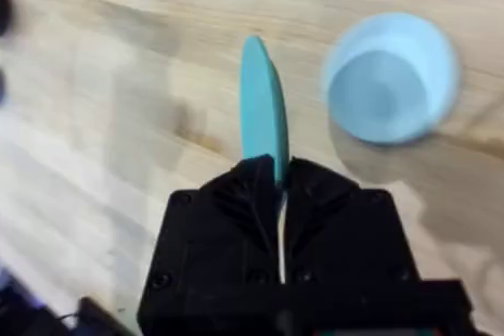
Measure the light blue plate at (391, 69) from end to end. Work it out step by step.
Actual span ≈ 11.9 cm
Endpoints: (322, 78), (459, 78)
Apparent span = 459 − 322 = 137 px
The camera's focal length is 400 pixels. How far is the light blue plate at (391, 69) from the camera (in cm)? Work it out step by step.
Distance from the camera = focal length × actual span / apparent span = 400 × 11.9 / 137 = 34.7 cm
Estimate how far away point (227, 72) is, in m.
0.450
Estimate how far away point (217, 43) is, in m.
0.456
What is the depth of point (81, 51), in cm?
59.1
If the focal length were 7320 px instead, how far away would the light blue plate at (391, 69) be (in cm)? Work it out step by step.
Distance from the camera = focal length × actual span / apparent span = 7320 × 11.9 / 137 = 635.8 cm
